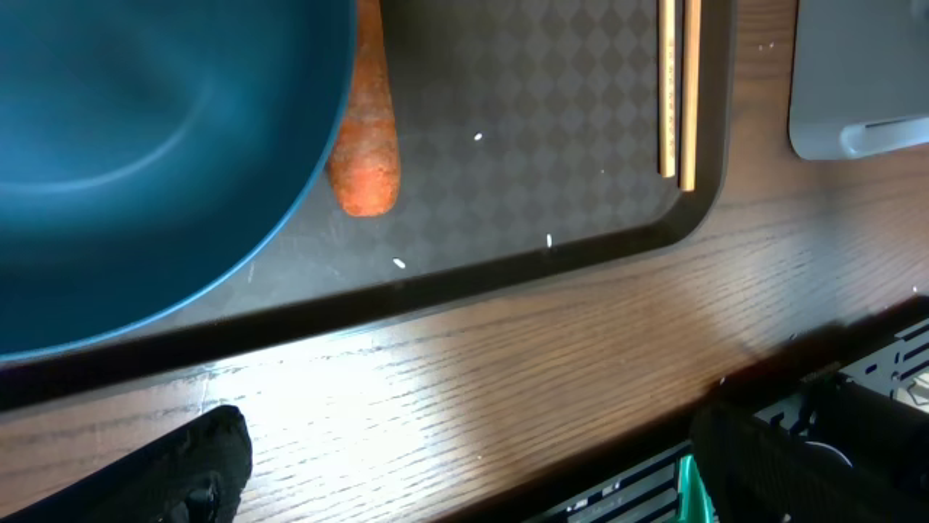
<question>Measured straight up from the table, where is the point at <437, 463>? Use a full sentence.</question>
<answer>The point at <437, 463> is 0.000 m above the table.</answer>
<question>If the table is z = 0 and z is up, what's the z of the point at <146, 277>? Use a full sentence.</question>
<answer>Measured up from the table, the point at <146, 277> is at 0.032 m.</answer>
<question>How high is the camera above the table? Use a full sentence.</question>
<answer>The lens's height over the table is 0.213 m.</answer>
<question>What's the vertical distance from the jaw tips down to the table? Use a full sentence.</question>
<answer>The tool tip's height over the table is 0.135 m.</answer>
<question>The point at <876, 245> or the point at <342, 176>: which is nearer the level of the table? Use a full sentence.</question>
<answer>The one that's lower is the point at <876, 245>.</answer>
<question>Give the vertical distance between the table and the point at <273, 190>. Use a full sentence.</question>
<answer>Relative to the table, the height of the point at <273, 190> is 0.036 m.</answer>
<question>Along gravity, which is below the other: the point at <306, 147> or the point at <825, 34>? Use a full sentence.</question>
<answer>The one that's lower is the point at <825, 34>.</answer>
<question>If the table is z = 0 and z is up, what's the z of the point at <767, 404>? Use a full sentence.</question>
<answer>Relative to the table, the height of the point at <767, 404> is 0.025 m.</answer>
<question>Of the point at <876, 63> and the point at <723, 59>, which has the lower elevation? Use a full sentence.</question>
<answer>The one that's lower is the point at <723, 59>.</answer>
